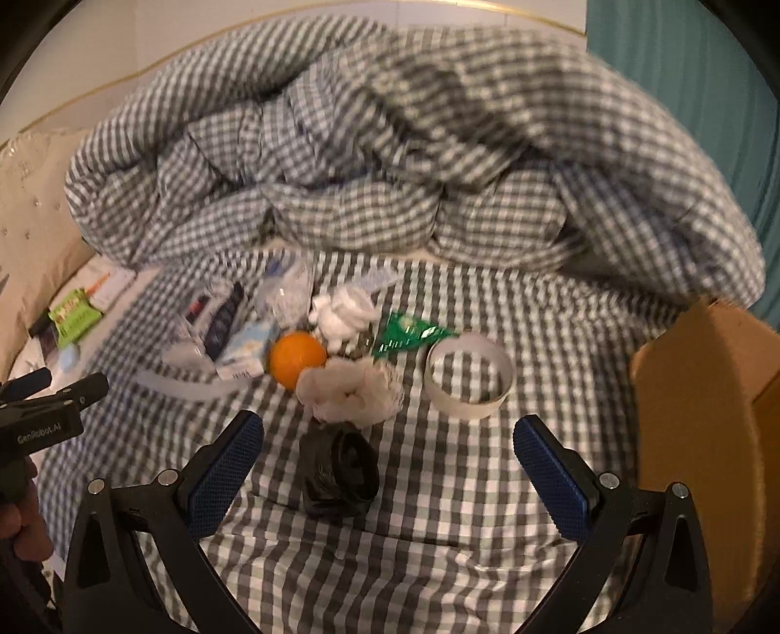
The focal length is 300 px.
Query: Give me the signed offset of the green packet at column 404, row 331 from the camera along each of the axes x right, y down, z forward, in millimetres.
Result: (13, 4, 281)
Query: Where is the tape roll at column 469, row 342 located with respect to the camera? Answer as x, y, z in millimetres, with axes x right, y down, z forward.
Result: (79, 15, 296)
